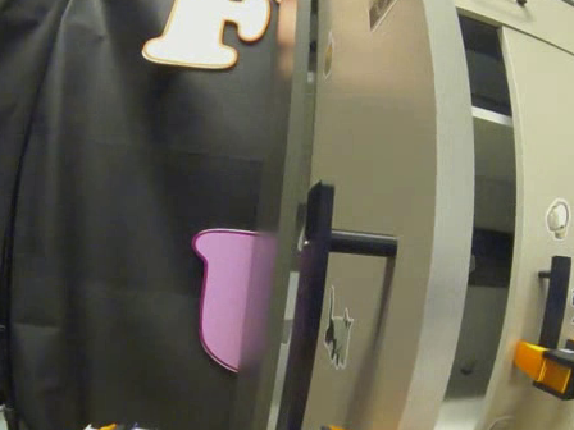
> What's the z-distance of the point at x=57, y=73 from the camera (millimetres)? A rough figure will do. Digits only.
551
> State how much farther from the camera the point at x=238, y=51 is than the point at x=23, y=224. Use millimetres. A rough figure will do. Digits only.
145
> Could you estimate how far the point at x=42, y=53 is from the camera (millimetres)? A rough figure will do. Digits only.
524
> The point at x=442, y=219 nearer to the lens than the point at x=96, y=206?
yep
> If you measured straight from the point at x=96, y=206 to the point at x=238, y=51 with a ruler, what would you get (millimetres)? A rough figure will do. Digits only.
386
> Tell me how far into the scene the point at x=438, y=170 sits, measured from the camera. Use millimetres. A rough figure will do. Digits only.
128
